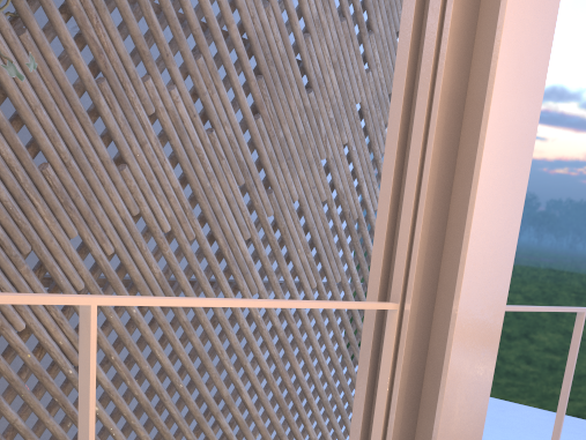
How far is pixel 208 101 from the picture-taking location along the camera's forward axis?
3472 millimetres

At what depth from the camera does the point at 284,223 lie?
12.8 feet

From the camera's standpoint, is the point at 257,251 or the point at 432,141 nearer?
the point at 432,141

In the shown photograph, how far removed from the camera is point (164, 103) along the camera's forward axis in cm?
331

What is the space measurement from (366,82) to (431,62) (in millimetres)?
2879

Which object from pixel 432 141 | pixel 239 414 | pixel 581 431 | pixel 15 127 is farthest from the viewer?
pixel 581 431

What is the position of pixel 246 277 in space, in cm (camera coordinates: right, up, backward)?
(-17, -20, -372)

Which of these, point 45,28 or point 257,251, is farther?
point 257,251

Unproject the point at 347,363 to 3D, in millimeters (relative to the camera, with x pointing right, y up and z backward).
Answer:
(234, -600, -4446)

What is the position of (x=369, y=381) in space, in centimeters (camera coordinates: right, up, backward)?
(11, -23, -149)

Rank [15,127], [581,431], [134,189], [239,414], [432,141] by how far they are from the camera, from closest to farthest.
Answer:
[432,141] → [15,127] → [134,189] → [239,414] → [581,431]

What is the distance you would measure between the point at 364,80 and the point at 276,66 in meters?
0.62

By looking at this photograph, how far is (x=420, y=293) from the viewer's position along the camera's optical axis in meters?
1.47

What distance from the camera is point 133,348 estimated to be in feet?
10.5

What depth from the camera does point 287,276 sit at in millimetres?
3951

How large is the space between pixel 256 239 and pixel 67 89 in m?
0.99

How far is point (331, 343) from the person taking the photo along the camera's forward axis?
14.0 ft

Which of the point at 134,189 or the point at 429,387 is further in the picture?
the point at 134,189

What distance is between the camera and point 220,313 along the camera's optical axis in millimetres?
3595

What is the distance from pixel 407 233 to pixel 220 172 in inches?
83.8

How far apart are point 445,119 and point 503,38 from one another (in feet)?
0.41

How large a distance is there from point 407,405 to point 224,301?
0.43 meters

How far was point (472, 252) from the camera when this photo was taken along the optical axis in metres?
1.41
